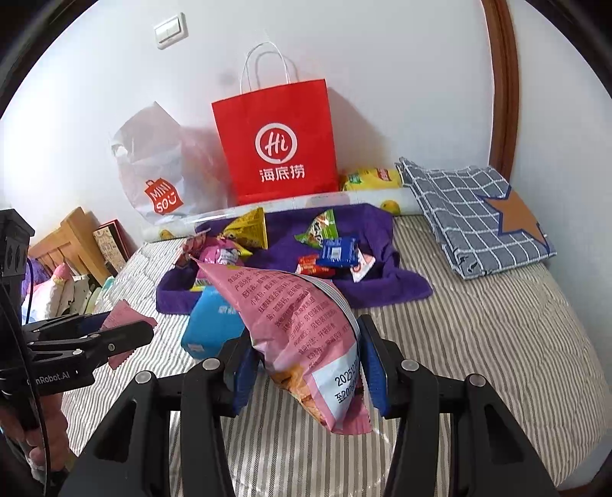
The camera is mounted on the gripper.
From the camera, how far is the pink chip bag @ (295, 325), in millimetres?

85

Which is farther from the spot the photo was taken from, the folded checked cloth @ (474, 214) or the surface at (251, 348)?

folded checked cloth @ (474, 214)

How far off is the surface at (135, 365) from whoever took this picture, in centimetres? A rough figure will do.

24

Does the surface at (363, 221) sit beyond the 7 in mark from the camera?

Yep.

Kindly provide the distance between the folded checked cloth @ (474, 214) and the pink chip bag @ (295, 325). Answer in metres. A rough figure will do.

0.43

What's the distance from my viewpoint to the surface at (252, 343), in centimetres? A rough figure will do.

9

